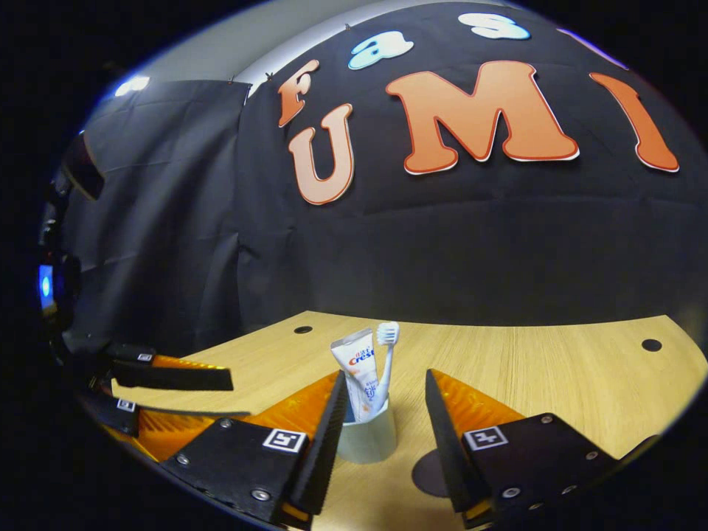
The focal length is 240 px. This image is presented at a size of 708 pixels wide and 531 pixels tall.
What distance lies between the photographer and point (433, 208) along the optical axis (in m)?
0.472

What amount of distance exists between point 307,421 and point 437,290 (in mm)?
491

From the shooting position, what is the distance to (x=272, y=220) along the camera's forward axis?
768 millimetres

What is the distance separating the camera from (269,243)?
793 mm

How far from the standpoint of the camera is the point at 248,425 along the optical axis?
0.069 metres

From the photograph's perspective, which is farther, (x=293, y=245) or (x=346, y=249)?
(x=293, y=245)

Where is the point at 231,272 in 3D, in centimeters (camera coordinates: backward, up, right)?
(-83.6, -2.7, -48.4)

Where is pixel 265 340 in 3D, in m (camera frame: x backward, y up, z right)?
(-0.634, -0.247, -0.267)

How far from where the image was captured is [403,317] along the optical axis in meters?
0.610

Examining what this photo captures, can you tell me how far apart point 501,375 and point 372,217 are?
0.480 m

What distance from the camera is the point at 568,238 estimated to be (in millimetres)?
304

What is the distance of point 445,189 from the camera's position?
1.445 ft

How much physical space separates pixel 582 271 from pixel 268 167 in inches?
37.46

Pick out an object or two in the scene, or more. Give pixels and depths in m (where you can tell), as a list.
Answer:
- cup (367, 441): 0.152 m
- dark round coaster (428, 472)

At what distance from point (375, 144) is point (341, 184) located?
153 millimetres

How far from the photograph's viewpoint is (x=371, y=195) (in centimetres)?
55.6

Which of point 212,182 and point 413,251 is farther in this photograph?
point 212,182

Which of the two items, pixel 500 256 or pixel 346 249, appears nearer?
pixel 500 256
